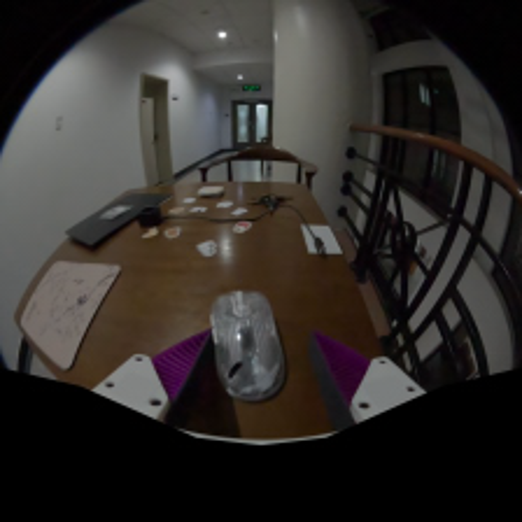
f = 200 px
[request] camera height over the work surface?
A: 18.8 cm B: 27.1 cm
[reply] A
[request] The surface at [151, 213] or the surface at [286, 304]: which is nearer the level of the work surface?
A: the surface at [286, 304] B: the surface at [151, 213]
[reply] A
